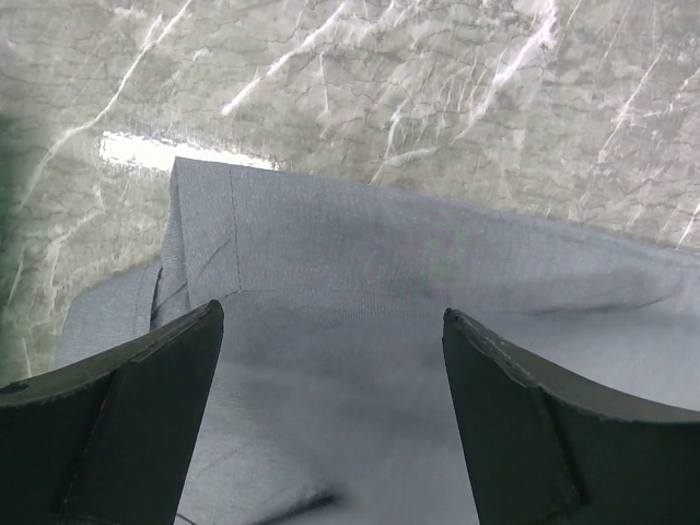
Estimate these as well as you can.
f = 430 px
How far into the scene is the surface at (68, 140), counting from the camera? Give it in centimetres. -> 19.4 cm.
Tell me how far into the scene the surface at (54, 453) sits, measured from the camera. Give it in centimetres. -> Estimated at 6.6 cm.
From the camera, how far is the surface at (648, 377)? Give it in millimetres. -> That's 255 mm.
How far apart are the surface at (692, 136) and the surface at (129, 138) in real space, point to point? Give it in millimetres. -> The distance is about 313 mm.
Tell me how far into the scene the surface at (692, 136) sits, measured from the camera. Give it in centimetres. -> Around 25.3 cm.
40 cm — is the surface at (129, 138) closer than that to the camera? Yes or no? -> yes
